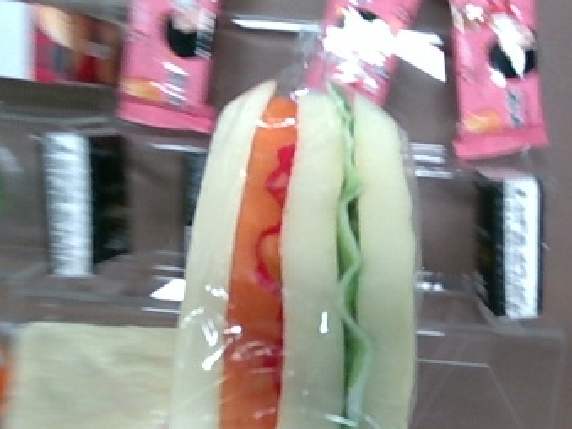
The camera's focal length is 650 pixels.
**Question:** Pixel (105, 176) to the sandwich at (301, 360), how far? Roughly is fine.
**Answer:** 25 cm

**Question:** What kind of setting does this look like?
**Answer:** It looks like a brown display shelf with clear plastic fittings, like one in a shop.

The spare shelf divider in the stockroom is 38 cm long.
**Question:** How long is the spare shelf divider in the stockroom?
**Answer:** The spare shelf divider is 38 cm long.

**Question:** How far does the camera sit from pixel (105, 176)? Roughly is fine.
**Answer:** 35 cm

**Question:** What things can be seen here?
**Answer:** There is a clear-wrapped sandwich with orange and green fillings, several pink packets, some black and white labels, a pale item at the lower left and clear plastic shelf parts.

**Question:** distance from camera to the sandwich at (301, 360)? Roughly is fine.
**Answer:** 13 cm

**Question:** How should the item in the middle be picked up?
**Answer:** Grip it gently by its sides, as it looks soft and could be squashed, and its clear wrapper may be slippery.

